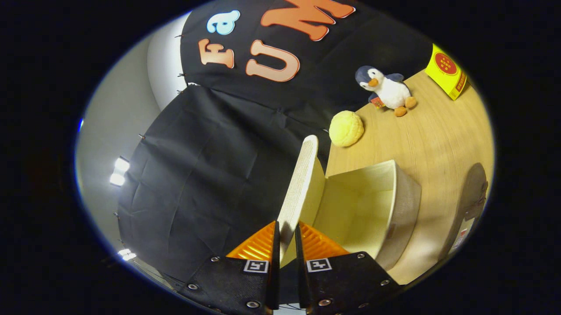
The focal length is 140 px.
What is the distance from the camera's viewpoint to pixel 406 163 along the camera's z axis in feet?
0.955

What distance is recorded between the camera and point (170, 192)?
0.656 metres

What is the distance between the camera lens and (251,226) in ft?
2.520

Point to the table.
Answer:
(442, 144)

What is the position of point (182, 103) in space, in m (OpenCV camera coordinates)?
(-0.839, -0.568, 0.850)

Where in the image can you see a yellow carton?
(447, 72)

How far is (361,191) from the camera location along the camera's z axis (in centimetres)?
36.9

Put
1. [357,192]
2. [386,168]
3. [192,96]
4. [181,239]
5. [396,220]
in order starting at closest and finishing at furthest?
[396,220] < [386,168] < [357,192] < [181,239] < [192,96]

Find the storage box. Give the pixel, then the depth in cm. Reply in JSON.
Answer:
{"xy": [372, 214], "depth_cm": 31.2}

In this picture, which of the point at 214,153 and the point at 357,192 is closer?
the point at 357,192

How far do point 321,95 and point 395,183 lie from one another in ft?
2.595

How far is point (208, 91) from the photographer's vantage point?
92.6 centimetres

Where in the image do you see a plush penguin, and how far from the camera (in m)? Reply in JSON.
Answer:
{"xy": [388, 90], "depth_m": 0.311}

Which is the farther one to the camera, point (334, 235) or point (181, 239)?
point (181, 239)

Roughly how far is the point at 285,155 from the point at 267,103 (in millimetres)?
476

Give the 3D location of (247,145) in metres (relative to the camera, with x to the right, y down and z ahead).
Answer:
(-0.244, -0.134, 0.900)

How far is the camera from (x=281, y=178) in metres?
0.921

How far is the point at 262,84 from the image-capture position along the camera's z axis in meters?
0.810

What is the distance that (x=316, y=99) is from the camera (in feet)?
2.674

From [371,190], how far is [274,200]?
2.072 feet

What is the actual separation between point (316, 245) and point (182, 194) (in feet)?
2.898
